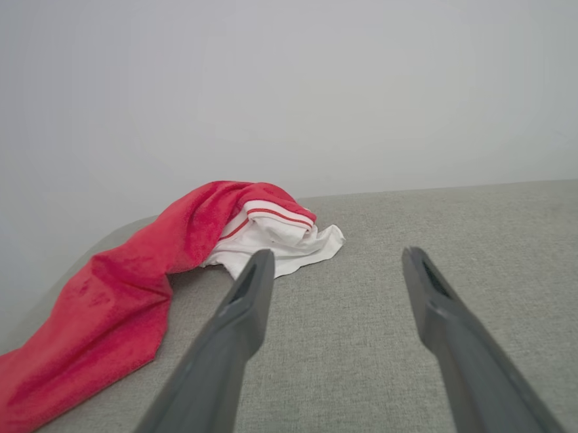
**Question:** How much farther from the camera is the point at (500, 206) than the point at (305, 350) in mm? Just the number.
**Answer:** 103

**Question:** How much farther from the camera is the point at (561, 43) than the point at (351, 226) in mm? Just the number.
**Answer:** 66

**Question:** How much farther from the camera is the point at (94, 364) than the point at (246, 401) in mm? Just the number.
**Answer:** 33

**Question:** What is the direct line distance between the point at (94, 364) and the point at (566, 278) in mm? Just the number.
**Answer:** 372

